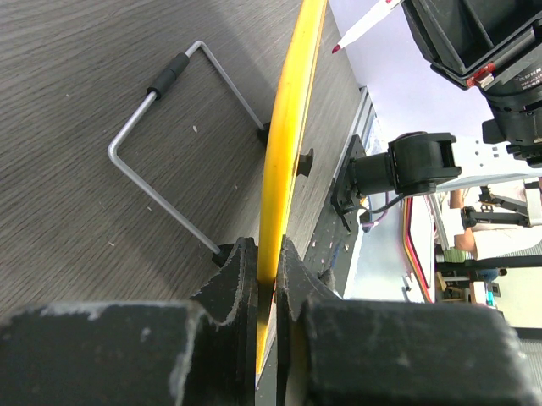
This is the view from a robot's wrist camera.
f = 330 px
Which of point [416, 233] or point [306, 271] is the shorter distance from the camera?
point [306, 271]
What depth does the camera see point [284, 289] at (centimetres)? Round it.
9 cm
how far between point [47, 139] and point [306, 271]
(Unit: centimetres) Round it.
15 cm
